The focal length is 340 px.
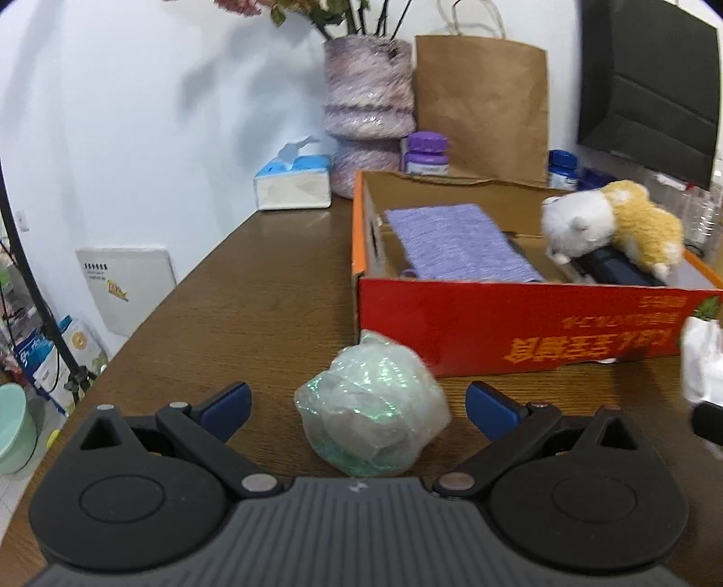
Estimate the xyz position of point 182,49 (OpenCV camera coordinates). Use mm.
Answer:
(-348, -496, 454)

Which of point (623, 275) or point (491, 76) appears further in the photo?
point (491, 76)

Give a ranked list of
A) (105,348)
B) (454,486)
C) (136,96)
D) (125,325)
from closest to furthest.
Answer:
(454,486)
(136,96)
(125,325)
(105,348)

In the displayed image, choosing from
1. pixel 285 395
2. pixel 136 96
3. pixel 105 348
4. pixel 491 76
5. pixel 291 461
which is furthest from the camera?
pixel 105 348

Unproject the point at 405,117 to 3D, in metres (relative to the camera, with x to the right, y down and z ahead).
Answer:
(0.064, -0.256, 0.416)

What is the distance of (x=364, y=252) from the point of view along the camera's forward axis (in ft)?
0.578

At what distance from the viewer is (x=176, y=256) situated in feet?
2.413

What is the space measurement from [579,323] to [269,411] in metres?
0.189

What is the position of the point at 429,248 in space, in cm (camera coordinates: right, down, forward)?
(5.5, -4.2, 26.0)

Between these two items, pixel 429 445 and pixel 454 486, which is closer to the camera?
pixel 454 486

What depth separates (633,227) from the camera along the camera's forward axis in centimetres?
20.2

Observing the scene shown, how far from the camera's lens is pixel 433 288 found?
156 mm

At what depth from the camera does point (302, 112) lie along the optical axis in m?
0.520

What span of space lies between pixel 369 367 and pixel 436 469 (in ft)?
0.216

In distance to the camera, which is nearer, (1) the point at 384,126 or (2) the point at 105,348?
(1) the point at 384,126

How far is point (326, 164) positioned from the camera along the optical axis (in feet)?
1.474

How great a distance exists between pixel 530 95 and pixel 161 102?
68.7cm

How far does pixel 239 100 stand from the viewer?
20.26 inches

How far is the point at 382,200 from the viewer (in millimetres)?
360

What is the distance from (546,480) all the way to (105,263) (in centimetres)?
107.0

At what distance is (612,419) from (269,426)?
0.160 metres

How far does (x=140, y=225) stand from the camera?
0.700m

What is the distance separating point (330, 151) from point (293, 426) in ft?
1.590
